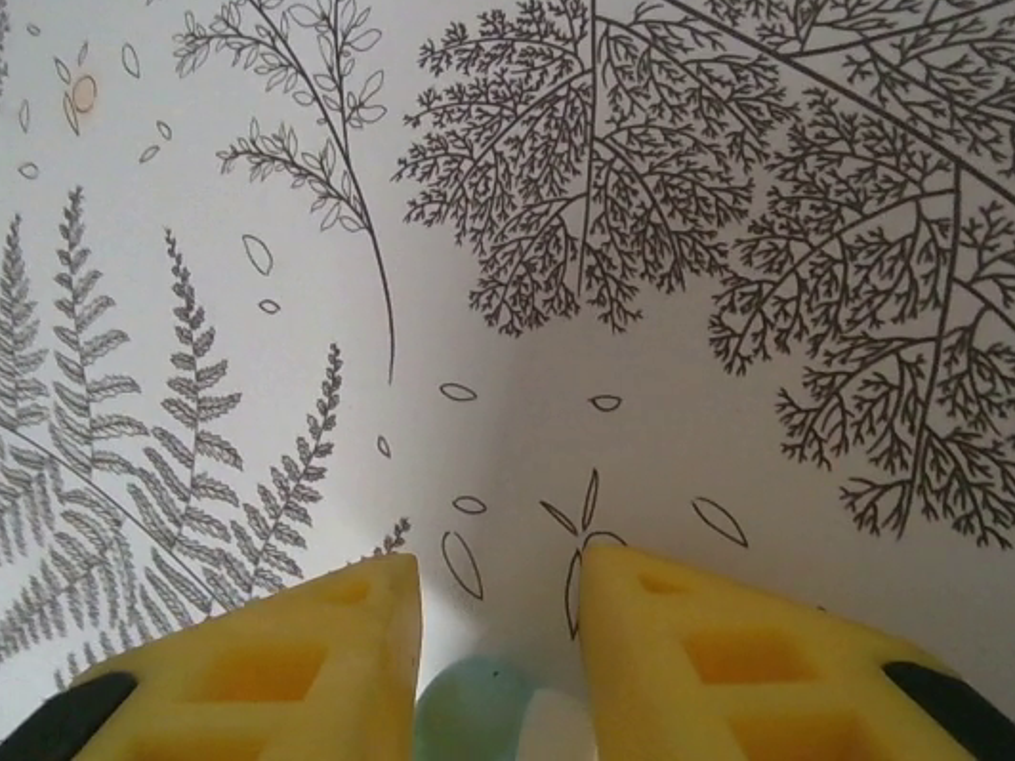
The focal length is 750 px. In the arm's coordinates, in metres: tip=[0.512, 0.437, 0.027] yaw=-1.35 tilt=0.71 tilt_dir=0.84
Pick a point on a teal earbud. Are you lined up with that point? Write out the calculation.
Teal earbud: pixel (472, 714)
Spot straight below the gripper: (522, 576)
Offset right in the image ≈ -0.008 m
Offset up in the image ≈ -0.019 m
Image right, in the arm's axes = (cos(yaw), sin(yaw)) = (cos(-1.35), sin(-1.35)) = (0.219, -0.976)
Image up, in the arm's axes = (-sin(yaw), cos(yaw)) = (0.976, 0.219)
Move = offset right · image right + offset up · image up = -0.008 · (0.219, -0.976) + (-0.019) · (0.976, 0.219) = (-0.020, 0.004) m
Goal = tip + move = (0.512, 0.437) + (-0.020, 0.004) = (0.492, 0.441) m
Length of the move = √((-0.020)² + 0.004²) = 0.02040 m
Lined up (within 0.02 m)? 0.02040 ≥ 0.02, so no
